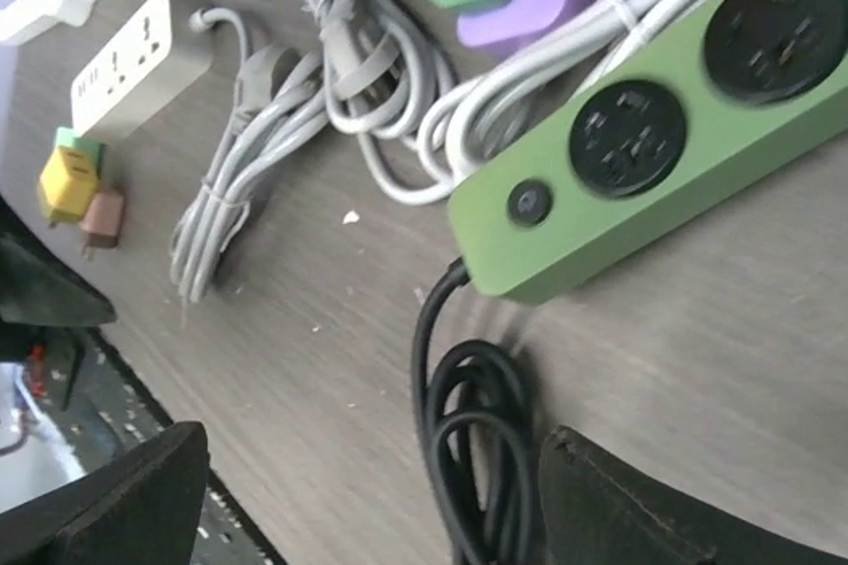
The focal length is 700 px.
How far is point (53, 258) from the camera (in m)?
0.334
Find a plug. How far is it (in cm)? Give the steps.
Position in the image: (103, 214)
Endpoints: (96, 248), (109, 189)
Span in pixels = √((109 - 96)² + (248 - 189)²) = 60 px
True span ≈ 4.8 cm
Depth = focal length × true span / span in pixels = 700 × 4.8 / 60 = 56.0 cm
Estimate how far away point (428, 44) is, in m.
0.313
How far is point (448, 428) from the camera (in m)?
0.274
